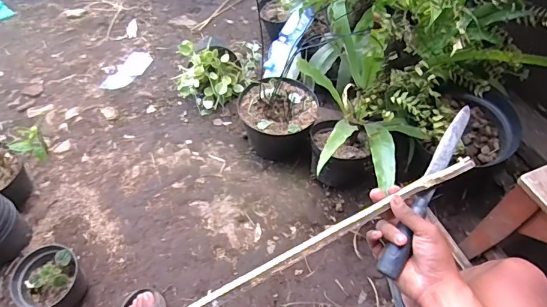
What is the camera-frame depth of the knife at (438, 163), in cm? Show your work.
Opposite edges: (470, 110), (385, 276)
Physical span across the view ≈ 24.3 cm
Span in pixels = √((470 − 385)² + (276 − 110)²) = 186 px
Focal length ≈ 410 px
Depth = focal length × physical span / span in pixels = 410 × 24.3 / 186 = 53.6 cm
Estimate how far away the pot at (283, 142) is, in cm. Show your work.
Opposite edges: (277, 77), (277, 161)
Physical span across the view ≈ 24.1 cm
Span in pixels = 161 − 77 = 84 px
Depth = focal length × physical span / span in pixels = 410 × 24.1 / 84 = 117.6 cm
